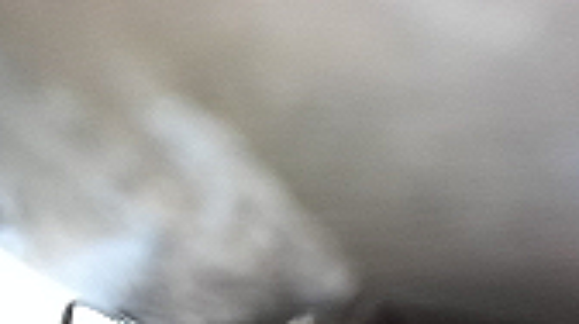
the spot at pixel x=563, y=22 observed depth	20.8 centimetres
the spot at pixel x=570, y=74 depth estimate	22.1 centimetres
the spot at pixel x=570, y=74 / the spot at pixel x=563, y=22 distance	3.7 centimetres
